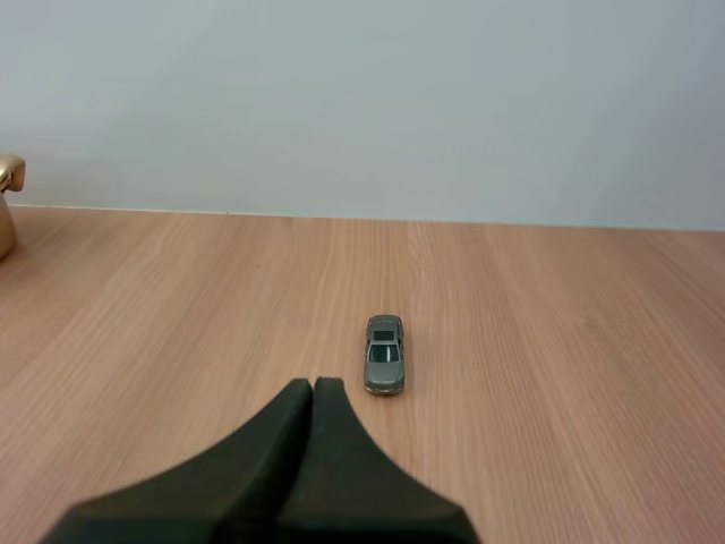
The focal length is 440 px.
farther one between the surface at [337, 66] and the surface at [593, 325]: the surface at [337, 66]
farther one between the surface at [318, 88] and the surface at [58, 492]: the surface at [318, 88]
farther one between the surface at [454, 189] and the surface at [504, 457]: the surface at [454, 189]
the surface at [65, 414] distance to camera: 268 mm
